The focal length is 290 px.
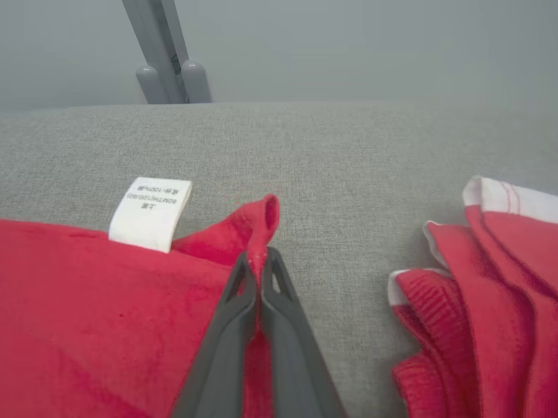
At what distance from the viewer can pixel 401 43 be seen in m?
0.438

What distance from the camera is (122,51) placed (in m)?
0.447

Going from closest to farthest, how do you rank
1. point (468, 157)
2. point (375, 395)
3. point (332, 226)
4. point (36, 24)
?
1. point (375, 395)
2. point (332, 226)
3. point (468, 157)
4. point (36, 24)

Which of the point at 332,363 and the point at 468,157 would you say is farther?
the point at 468,157

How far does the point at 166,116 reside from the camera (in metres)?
0.230

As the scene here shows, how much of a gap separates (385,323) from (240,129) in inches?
6.31

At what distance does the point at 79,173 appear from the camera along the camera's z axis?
0.190m

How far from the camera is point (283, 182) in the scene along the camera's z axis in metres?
0.184

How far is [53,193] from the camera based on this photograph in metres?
0.180

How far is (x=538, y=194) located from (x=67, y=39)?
58.9 cm

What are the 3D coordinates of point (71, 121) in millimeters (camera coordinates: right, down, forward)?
(-174, -74, 230)

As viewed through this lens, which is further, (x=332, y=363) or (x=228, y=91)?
(x=228, y=91)

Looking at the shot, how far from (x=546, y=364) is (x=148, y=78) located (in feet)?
1.784

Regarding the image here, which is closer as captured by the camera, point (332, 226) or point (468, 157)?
point (332, 226)

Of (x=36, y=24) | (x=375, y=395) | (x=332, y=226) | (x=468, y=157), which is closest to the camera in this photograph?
(x=375, y=395)

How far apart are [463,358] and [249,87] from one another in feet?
1.593

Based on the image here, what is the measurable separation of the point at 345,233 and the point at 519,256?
7.4cm

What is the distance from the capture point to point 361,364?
0.125 metres

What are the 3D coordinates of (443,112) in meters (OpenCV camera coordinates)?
(0.123, -0.072, 0.231)

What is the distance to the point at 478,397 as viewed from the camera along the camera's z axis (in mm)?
92

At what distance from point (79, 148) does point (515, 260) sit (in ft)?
0.870

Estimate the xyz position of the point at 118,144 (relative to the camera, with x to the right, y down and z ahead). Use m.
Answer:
(-0.120, -0.048, 0.209)

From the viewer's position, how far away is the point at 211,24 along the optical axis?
422 mm
